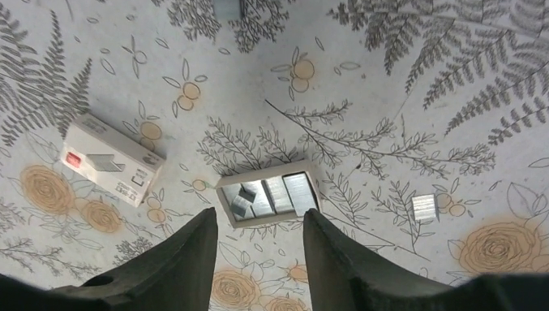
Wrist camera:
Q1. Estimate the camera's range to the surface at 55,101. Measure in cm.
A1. 20.4 cm.

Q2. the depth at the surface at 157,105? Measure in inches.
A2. 7.7 in.

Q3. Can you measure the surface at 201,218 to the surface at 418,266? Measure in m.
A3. 0.156 m.

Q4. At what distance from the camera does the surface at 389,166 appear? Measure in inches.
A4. 7.6 in.

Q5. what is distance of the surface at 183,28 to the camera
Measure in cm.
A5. 17.6 cm.

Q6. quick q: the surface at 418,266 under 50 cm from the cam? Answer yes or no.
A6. Yes.

